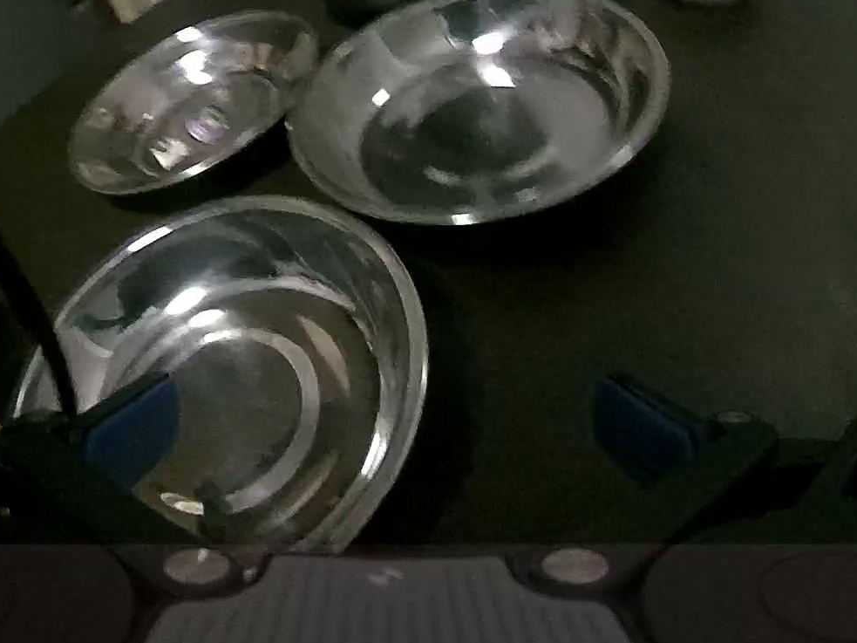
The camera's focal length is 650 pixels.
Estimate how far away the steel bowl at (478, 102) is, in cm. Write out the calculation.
Actual size ≈ 16.5 cm
Opposite edges: (291, 144), (668, 64)
Size in the image = √((668 - 291)² + (144 - 64)²) = 385 px
Distance = focal length × actual size / size in the image = 650 × 16.5 / 385 = 27.9 cm
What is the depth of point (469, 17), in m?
0.331
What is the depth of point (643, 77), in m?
0.258
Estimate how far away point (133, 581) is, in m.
0.051
